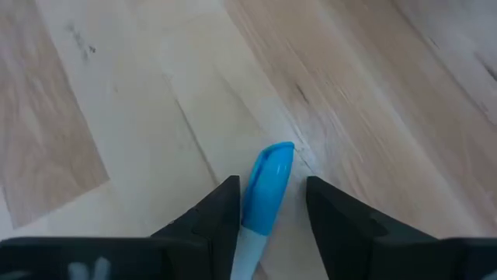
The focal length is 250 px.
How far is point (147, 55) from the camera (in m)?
0.118
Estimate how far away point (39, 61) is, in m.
0.119
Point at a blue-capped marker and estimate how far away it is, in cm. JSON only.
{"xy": [269, 175], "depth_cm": 9.4}
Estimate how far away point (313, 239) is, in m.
0.098
